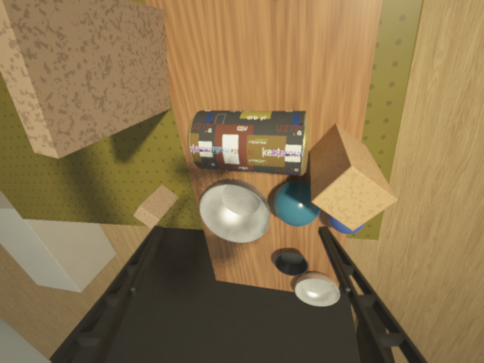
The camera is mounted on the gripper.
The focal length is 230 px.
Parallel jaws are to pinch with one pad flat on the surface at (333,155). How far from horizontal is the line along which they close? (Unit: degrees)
0°.
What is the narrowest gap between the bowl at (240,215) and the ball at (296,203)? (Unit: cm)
0.7 cm.
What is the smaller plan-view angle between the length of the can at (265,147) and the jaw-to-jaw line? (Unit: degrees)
3°.
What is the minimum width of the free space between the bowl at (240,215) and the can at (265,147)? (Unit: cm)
1.8 cm.
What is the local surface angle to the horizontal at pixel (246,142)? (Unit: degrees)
20°.
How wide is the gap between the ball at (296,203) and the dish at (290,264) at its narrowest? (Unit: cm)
6.8 cm.
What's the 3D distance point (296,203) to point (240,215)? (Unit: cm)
11.2 cm.
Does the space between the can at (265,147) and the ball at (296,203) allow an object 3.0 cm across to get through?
Nope.
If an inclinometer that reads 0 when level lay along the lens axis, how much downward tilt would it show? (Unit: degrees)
56°.
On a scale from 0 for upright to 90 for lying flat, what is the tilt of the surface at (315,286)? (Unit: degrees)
90°.
